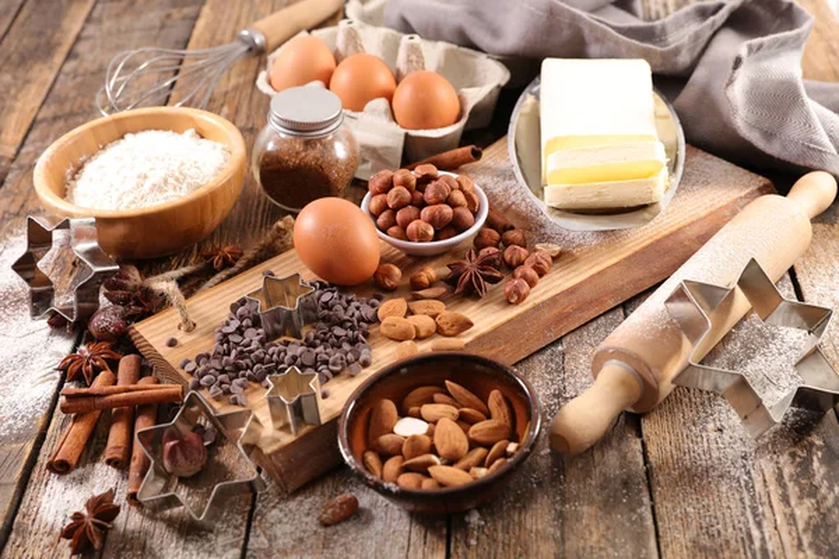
### Work out whether the bowl of almonds located at [439, 431] or the wooden bowl located at [160, 217] is the more distant one.
That would be the wooden bowl.

### The block of butter located at [600, 134] less wide than 3.3cm? Return a boolean.
False

### Looking at this picture, how long is the pile of chocolate chips located at [278, 355], in centimetres?
Maybe 11.4cm.

### Determine whether the bowl of almonds located at [439, 431] is wider than 20cm. Return a boolean.
False

### Looking at this picture, how long is the wooden bowl located at [160, 217], in centimetres?
around 13.2cm

### Tell me the distance from the viewpoint to the pile of chocolate chips located at [278, 355]. Report lengths in centimetres.
81.4cm, roughly.

### At what distance from the camera does the block of butter located at [600, 134] appear, in centimetres?
Roughly 91.9cm from the viewpoint.

### In this image, is the rolling pin located at [659, 334] narrower than 10cm? Return a boolean.
True

